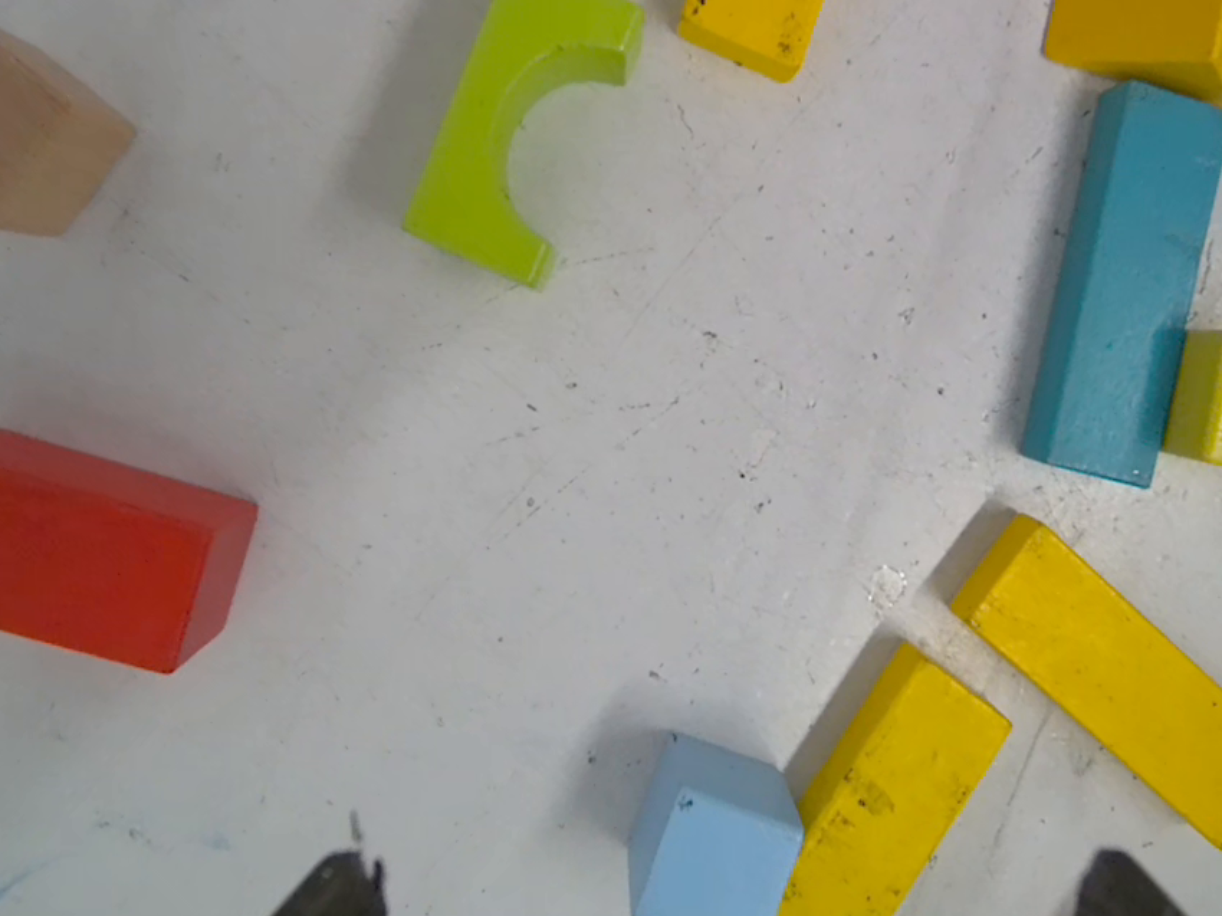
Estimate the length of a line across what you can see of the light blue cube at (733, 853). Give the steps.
Physical span: about 3.5 cm
Opposite edges: (638, 822), (792, 873)
Span in the image = sqrt((792 - 638)^2 + (873 - 822)^2) = 162 px
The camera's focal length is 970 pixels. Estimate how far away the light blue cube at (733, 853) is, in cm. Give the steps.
Depth = focal length * physical span / span in the image = 970 * 3.5 / 162 = 21.0 cm
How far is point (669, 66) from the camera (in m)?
0.233
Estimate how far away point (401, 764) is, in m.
0.229
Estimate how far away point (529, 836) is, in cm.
23.4
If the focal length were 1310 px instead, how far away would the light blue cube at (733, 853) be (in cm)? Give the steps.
Depth = focal length * physical span / span in the image = 1310 * 3.5 / 162 = 28.3 cm
